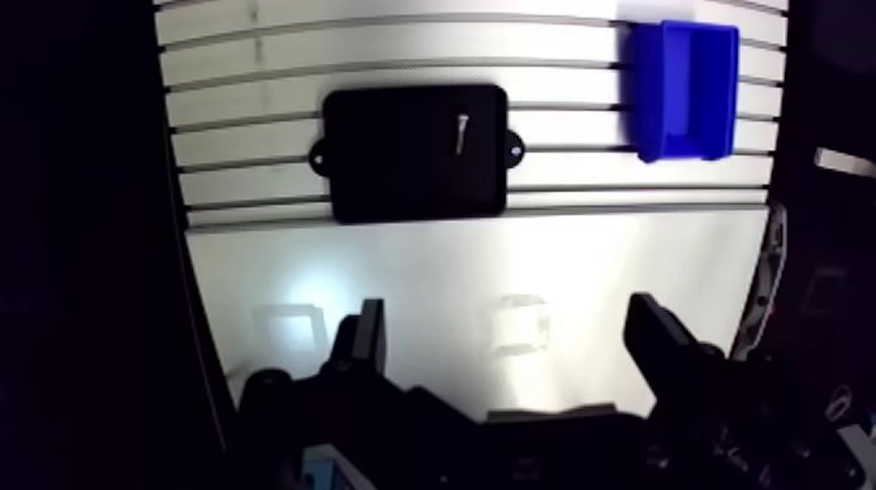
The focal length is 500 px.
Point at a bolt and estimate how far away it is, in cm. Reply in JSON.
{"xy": [460, 128], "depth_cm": 53.4}
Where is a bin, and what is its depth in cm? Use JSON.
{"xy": [685, 87], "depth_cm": 52.8}
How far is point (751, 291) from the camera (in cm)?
65.2
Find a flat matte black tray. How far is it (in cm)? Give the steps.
Position in the image: (390, 170)
Opposite edges: (308, 158), (524, 148)
Apparent size = √((524 − 308)² + (158 − 148)²) = 216 px
Physical size ≈ 24.4 cm
Distance = focal length × physical size ÷ apparent size = 500 × 24.4 ÷ 216 = 56.5 cm
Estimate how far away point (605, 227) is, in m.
0.596
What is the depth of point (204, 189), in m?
0.567
